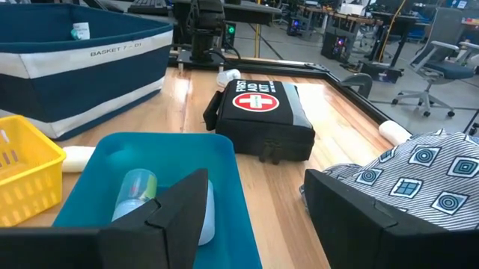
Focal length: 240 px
Is the Euclidean distance from the gripper fingertips to the patterned cloth at (421, 178) at most 10 cm?
no

With a reach of 30 cm from the fingertips, would the gripper be able to touch the shallow teal plastic tray at (172, 154) without moving the arm?
yes

The shallow teal plastic tray at (172, 154) stays put; if you carried the white roll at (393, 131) there, would you move it right or left across the image?
left

Relative to the photo, should the white roll be pushed down or up so it arrives at the patterned cloth at (421, 178)?
down

